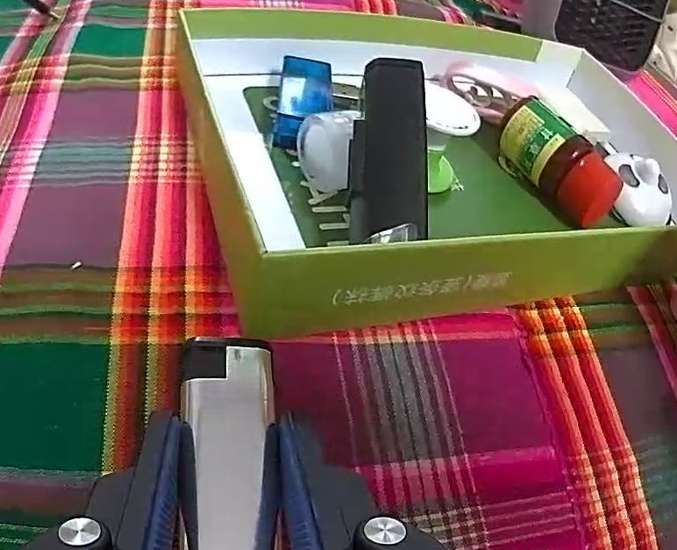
<question>Give the depth of the silver lighter at <228, 500> relative to the camera. Give it in meters. Leave out the unit.</question>
<answer>0.104</answer>
<question>Give the depth of the surface at <429, 510> relative to the camera. Give it in meters. Leave out the unit.</question>
<answer>0.127</answer>
<question>Give the depth of the surface at <302, 77> relative to the camera. Give it in meters. Leave out the unit.</question>
<answer>0.213</answer>
<question>Give the depth of the surface at <172, 439> relative to the camera. Give it in meters. Leave out the unit.</question>
<answer>0.102</answer>
<question>Give the depth of the surface at <449, 70> relative to the camera. Give it in meters. Leave out the unit.</question>
<answer>0.249</answer>
